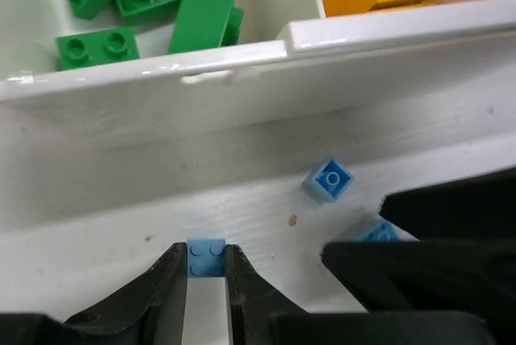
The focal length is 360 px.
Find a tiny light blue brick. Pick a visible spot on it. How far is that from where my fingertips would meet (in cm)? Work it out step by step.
Where the fingertips would meet: pixel (211, 252), depth ≈ 14.9 cm
Tiny light blue brick: pixel (206, 256), depth ≈ 14.6 cm
Ahead = object depth - fingertip depth = 14.6 - 14.9 = -0.3 cm
Right of the fingertips ≈ -0.2 cm
Down from the fingertips ≈ 0.1 cm
Distance = √(ahead² + right² + down²) = √((-0.3)² + (-0.2)² + 0.1²) = 0.4 cm
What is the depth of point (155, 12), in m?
0.157
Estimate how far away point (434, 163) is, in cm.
18.9
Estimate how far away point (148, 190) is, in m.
0.166
